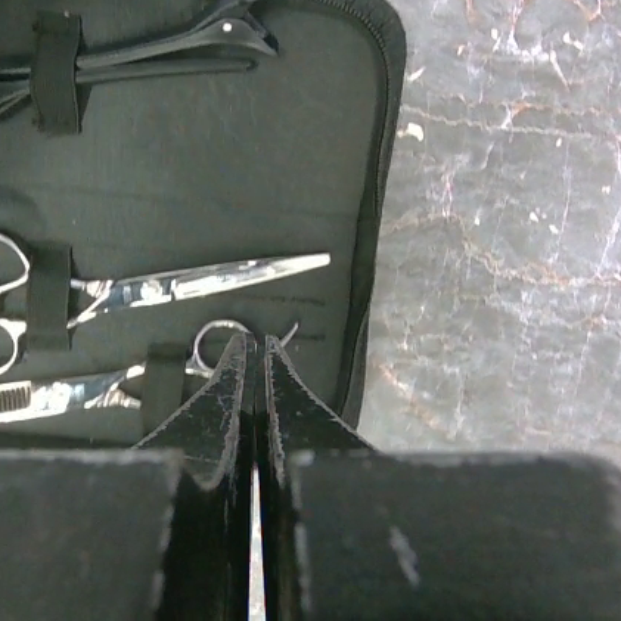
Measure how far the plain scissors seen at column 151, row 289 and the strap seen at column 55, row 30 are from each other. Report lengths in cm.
11 centimetres
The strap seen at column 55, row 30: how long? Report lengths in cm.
5 centimetres
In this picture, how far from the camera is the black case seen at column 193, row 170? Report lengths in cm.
23 centimetres
